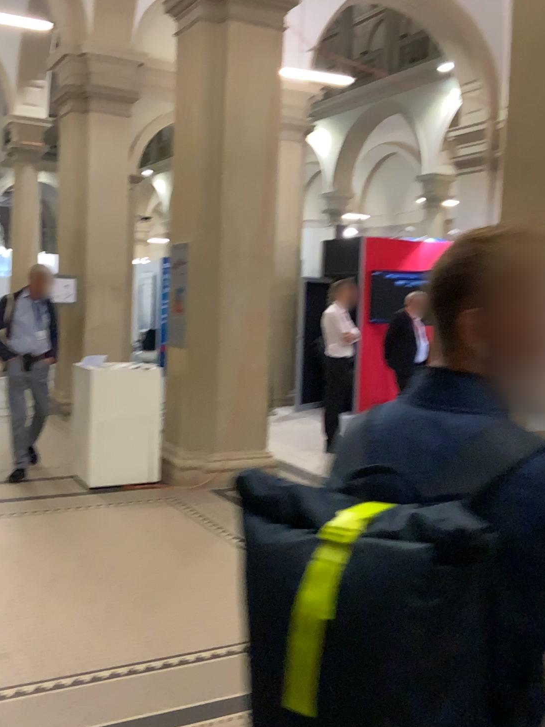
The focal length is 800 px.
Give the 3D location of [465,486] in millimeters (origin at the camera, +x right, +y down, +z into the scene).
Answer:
(262, 167, 1095)

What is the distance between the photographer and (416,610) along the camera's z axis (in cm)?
96

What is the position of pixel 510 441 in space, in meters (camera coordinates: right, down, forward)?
(0.33, 0.11, 1.10)

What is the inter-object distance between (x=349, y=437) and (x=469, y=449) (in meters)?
0.21

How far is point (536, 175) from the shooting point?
3477 mm

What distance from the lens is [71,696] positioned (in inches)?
128

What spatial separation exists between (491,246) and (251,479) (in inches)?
19.2

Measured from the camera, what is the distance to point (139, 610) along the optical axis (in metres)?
4.11

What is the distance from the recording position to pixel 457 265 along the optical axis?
118 cm

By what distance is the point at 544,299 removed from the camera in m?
1.16

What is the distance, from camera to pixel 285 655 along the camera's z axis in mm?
1033

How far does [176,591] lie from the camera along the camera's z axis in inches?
173

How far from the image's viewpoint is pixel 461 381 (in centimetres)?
118

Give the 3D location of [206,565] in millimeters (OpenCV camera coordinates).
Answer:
(-398, 1213, 4837)
